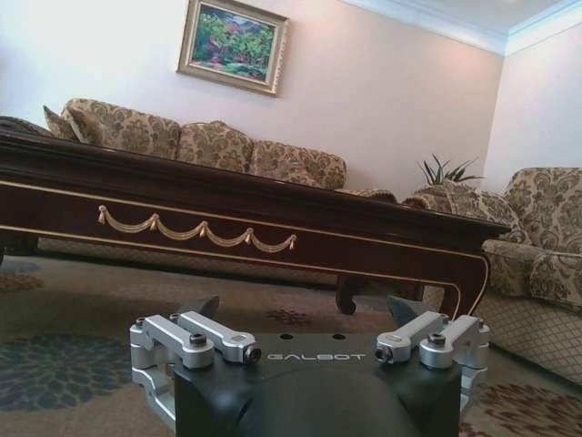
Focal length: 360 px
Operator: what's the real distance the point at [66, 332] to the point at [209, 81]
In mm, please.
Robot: 2331 mm
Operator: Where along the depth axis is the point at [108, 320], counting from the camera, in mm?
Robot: 1156 mm
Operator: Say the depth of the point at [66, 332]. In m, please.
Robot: 1.012 m
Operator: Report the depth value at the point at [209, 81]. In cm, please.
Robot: 284.3 cm
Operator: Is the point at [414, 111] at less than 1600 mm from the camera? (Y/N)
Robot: N
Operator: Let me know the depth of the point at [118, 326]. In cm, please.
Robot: 111.8 cm
